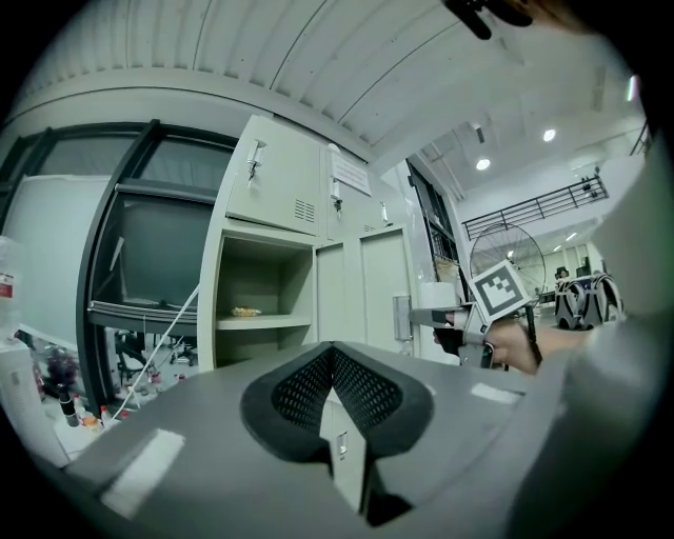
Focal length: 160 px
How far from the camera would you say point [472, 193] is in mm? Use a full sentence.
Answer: The camera's distance to point [472, 193] comes out to 4753 mm.
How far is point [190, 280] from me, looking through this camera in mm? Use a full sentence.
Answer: The camera sees point [190, 280] at a depth of 786 mm.
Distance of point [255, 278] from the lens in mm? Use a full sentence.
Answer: The camera sees point [255, 278] at a depth of 718 mm.
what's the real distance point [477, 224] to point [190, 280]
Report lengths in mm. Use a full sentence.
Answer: Between point [477, 224] and point [190, 280], the distance is 7545 mm.
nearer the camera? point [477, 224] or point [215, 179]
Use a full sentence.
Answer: When point [477, 224] and point [215, 179] are compared by distance to the camera, the closer is point [215, 179].
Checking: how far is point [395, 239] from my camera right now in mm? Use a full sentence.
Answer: Point [395, 239] is at a depth of 338 mm.
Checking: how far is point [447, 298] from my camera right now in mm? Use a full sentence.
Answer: In this image, the depth of point [447, 298] is roughly 910 mm.
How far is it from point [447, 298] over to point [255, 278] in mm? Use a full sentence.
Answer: Point [447, 298] and point [255, 278] are 1145 mm apart.
